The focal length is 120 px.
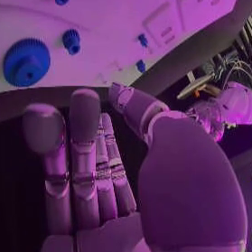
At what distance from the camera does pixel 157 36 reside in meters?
0.22

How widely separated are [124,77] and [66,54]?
19.5 centimetres

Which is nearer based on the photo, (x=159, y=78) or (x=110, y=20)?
(x=110, y=20)

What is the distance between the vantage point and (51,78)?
180 mm

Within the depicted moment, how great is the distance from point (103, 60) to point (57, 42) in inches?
4.10

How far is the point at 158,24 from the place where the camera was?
0.624 ft

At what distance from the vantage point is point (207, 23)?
0.24m

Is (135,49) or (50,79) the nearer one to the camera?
(50,79)

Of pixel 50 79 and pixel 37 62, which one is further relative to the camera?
pixel 50 79

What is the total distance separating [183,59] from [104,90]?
1.045 ft

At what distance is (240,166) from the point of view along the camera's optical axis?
5.505 ft

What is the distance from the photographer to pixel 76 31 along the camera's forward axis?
0.438ft

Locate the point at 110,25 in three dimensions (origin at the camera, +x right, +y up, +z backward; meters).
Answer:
(-0.024, 0.116, -0.157)

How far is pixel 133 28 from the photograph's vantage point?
0.606ft

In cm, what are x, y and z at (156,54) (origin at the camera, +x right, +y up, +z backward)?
(7.9, 15.6, -30.5)

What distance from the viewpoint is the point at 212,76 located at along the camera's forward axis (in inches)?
51.50

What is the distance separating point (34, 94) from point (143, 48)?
0.23 meters

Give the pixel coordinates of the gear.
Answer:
[26,63]
